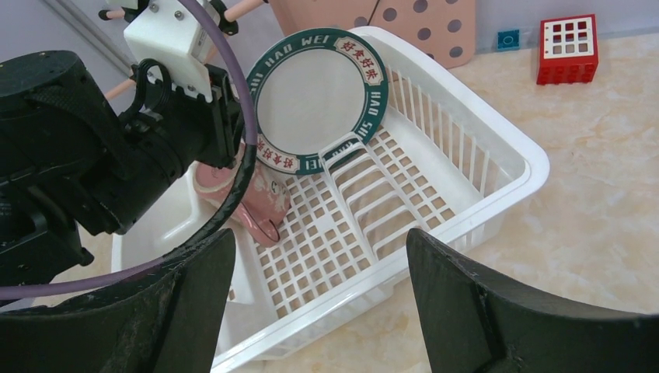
> Where does the pink cup sit, left or right, with respect to the gripper?
Left
> Do I correct left or right to get aligned with the dish rack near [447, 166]?
Right
> Along the approach direction, how far must the gripper still advance to reach the dish rack?
217 mm
